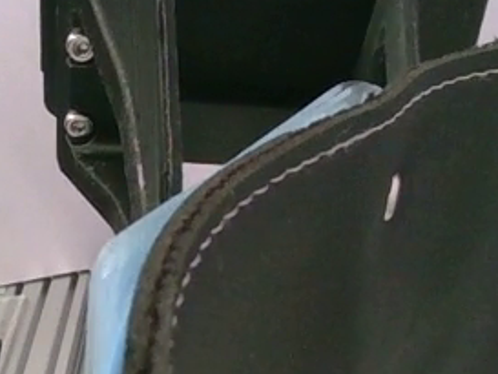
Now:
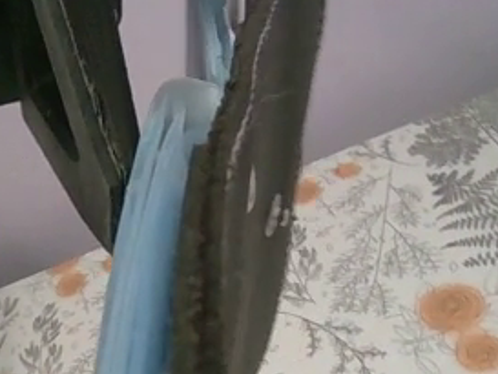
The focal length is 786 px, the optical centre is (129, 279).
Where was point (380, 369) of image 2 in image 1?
out of view
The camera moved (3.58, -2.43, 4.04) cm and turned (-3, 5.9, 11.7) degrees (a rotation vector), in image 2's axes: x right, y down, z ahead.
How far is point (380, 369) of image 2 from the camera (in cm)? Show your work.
In image 1: out of view, so can't triangulate
Depth ≈ 47.7 cm
